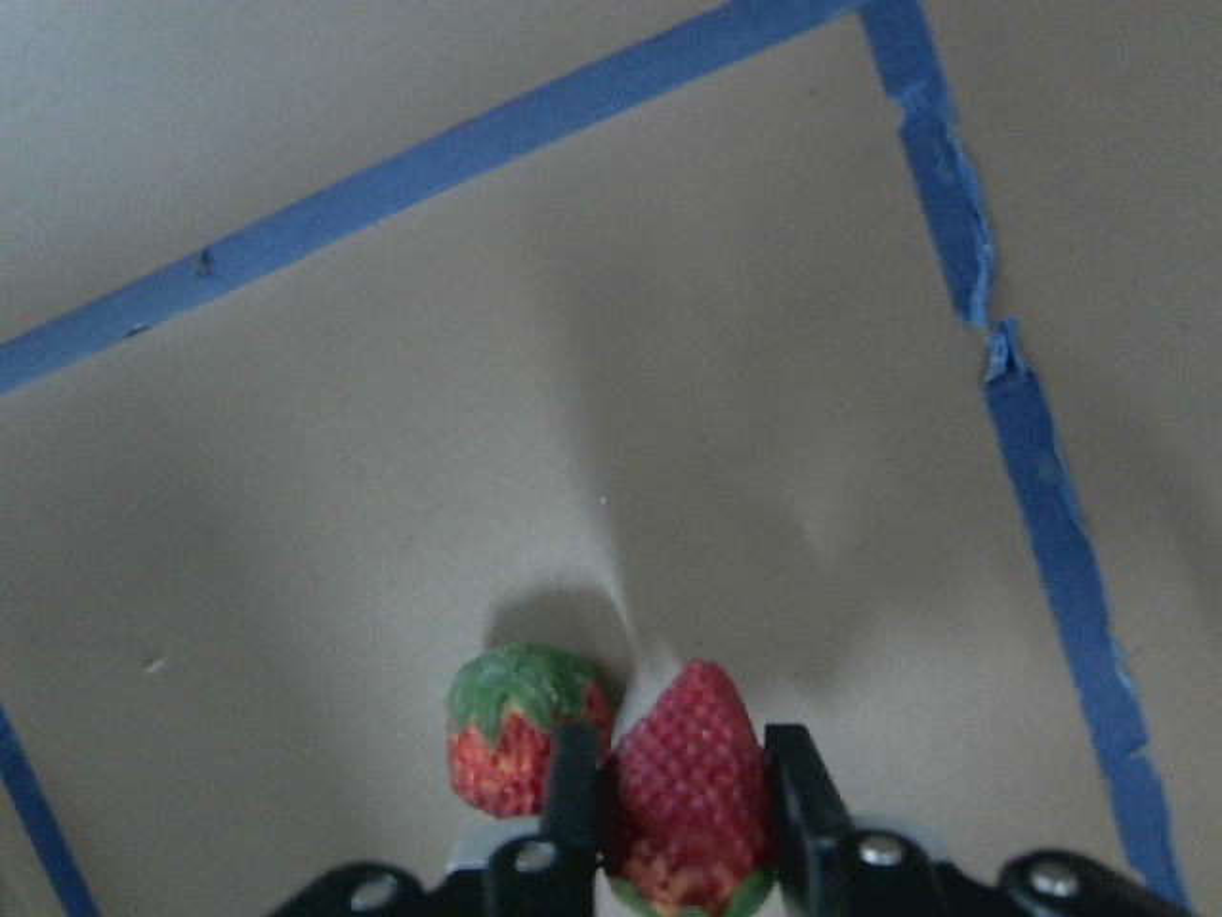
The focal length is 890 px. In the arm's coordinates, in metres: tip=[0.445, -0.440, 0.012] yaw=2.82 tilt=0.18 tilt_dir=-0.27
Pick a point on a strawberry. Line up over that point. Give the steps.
Strawberry: pixel (690, 845)
Where the gripper would land: (681, 780)
Offset right in the picture ≈ 0.006 m
Offset up in the picture ≈ 0.008 m (measured in the arm's xy plane; from this camera angle, the point appears below the landing spot)
Picture right, in the arm's axes = (cos(yaw), sin(yaw)) = (cos(2.82), sin(2.82)) = (-0.949, 0.316)
Picture up, in the arm's axes = (-sin(yaw), cos(yaw)) = (-0.316, -0.949)
Move = offset right × picture right + offset up × picture up = 0.006 × (-0.949, 0.316) + 0.008 × (-0.316, -0.949) = (-0.008, -0.006) m
Goal = tip + move = (0.445, -0.440) + (-0.008, -0.006) = (0.437, -0.446) m
Length of the move = √((-0.008)² + (-0.006)²) = 0.010 m
Lined up before moving (within 0.02 m)? 0.010 < 0.02, so yes
